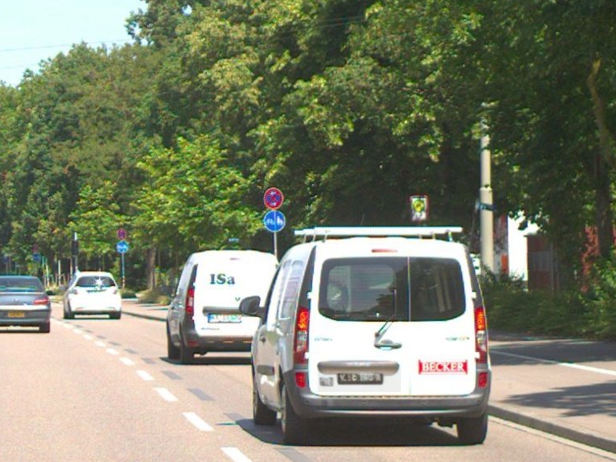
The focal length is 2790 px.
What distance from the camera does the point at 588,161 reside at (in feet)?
176

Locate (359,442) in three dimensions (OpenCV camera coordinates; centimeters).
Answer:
(46, 185, 2467)

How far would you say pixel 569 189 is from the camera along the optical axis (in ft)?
178

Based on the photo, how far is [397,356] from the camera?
22.9 metres

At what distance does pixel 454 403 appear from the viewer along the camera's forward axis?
22.9 meters

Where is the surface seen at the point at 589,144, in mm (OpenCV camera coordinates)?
(5346, -1631, 53648)

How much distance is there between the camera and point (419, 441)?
24.9 m

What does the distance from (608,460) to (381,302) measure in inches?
92.2

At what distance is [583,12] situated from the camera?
40782 millimetres

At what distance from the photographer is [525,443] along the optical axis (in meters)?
24.7

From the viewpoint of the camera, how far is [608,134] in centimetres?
5149

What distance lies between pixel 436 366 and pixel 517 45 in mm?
26615

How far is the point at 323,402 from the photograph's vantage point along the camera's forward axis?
75.9 feet

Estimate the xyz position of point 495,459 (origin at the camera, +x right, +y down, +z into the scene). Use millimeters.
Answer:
(1489, 1803, 22257)

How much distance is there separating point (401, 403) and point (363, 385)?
13.1 inches

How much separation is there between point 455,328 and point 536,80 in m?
26.8
